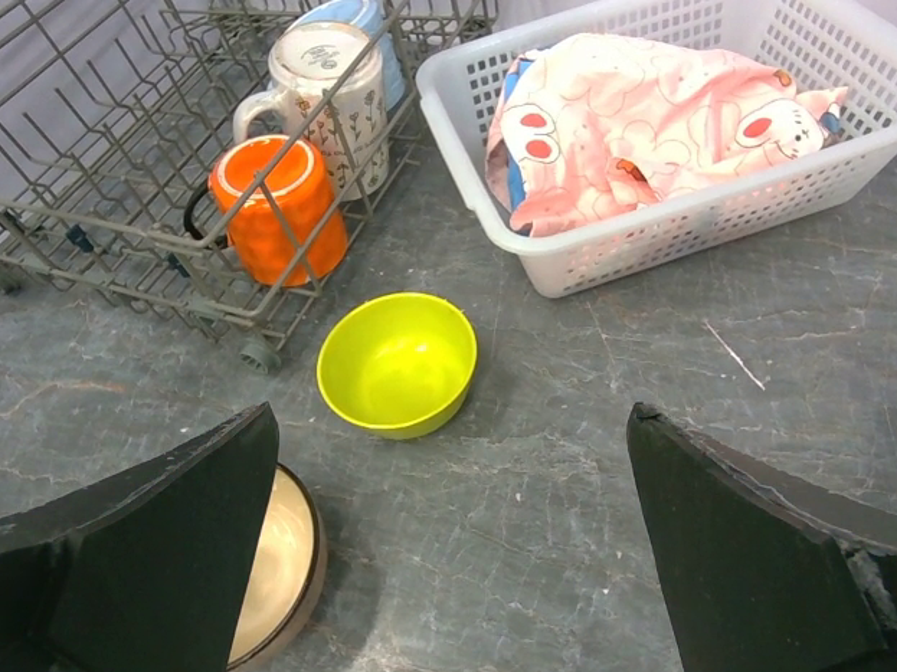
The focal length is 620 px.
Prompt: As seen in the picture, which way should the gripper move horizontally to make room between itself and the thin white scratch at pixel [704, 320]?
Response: left

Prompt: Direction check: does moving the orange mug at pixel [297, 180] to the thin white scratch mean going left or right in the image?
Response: right

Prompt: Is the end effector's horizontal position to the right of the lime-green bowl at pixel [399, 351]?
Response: yes

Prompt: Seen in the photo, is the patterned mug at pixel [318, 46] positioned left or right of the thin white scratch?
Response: left

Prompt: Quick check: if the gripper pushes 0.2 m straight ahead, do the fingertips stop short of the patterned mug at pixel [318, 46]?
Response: yes

